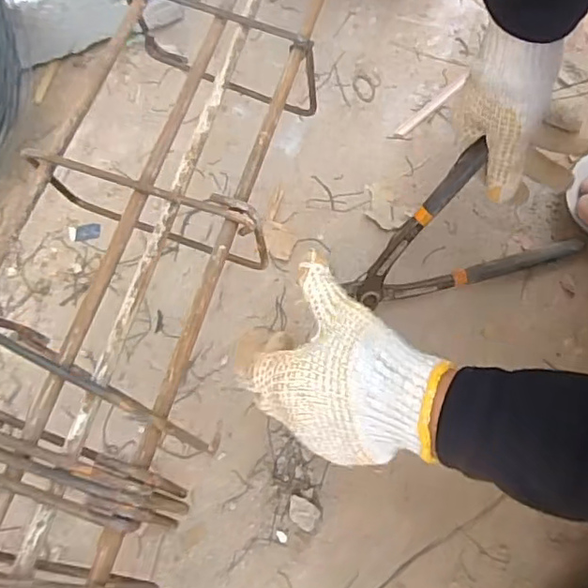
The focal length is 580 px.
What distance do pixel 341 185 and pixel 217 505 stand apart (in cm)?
29.2

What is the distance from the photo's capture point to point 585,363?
46.7 cm

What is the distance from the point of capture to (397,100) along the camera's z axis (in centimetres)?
56.6

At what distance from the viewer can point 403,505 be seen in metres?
0.464

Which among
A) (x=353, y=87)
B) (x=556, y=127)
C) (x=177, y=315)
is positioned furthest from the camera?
(x=353, y=87)

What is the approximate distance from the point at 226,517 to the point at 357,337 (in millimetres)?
219

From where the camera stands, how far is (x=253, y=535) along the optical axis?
48.1 centimetres

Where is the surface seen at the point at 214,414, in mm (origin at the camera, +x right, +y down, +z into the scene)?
(-62, 95, 505)

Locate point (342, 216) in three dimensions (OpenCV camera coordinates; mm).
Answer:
(47, -74, 540)

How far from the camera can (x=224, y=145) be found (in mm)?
578

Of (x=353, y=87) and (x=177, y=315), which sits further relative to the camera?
(x=353, y=87)

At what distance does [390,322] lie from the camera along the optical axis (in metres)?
0.505

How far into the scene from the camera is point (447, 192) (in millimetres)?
424

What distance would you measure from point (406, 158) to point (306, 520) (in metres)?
0.329

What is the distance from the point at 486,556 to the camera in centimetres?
45.2

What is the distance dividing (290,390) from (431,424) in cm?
8.5

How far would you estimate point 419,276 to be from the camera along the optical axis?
0.513 metres

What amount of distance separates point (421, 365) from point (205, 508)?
242 millimetres

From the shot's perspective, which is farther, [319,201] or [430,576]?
[319,201]

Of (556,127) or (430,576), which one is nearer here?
(556,127)

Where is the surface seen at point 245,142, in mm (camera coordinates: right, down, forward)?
(-47, -154, 582)

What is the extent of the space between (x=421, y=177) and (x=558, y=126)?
0.536 feet

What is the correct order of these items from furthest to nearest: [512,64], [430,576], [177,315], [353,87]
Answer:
[353,87], [177,315], [430,576], [512,64]
